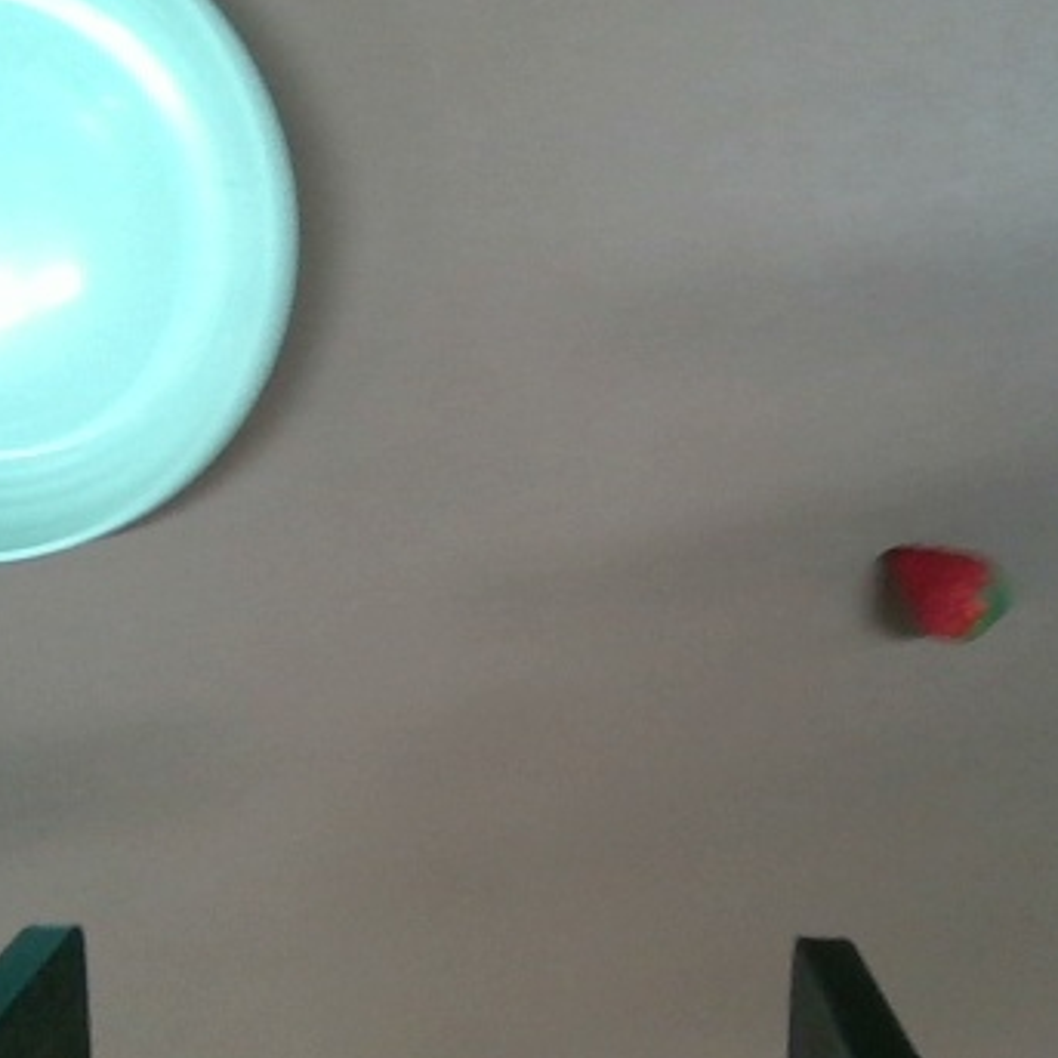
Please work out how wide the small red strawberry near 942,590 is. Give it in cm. 3.9 centimetres
